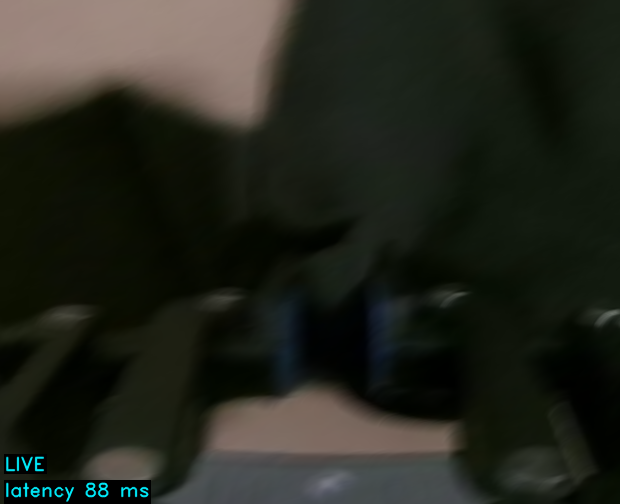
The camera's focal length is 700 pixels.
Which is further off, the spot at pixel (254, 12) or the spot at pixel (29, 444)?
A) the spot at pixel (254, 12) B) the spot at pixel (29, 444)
A
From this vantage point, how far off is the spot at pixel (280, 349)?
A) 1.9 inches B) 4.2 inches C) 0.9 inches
B
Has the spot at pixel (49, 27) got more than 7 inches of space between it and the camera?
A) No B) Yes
B
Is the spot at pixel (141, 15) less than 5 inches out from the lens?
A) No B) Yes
A
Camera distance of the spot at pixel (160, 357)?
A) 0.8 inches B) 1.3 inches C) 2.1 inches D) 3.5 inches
D
